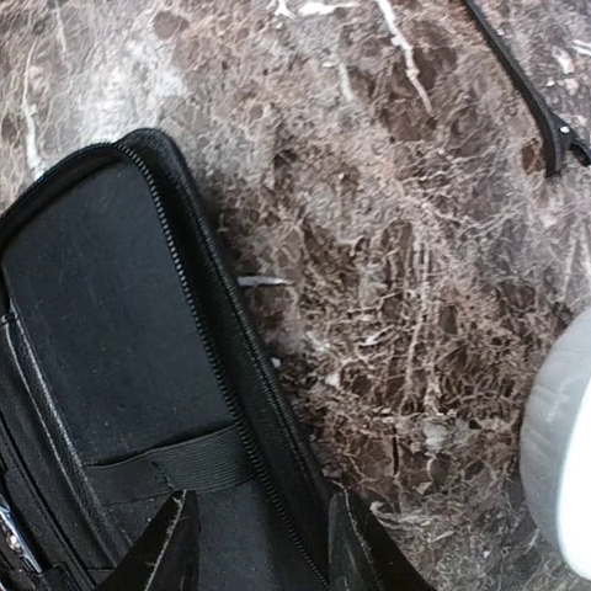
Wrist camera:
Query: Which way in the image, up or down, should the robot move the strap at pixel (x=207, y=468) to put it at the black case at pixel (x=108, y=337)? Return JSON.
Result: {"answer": "up"}
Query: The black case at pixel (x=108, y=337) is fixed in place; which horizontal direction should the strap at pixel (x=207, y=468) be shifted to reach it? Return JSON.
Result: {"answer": "left"}
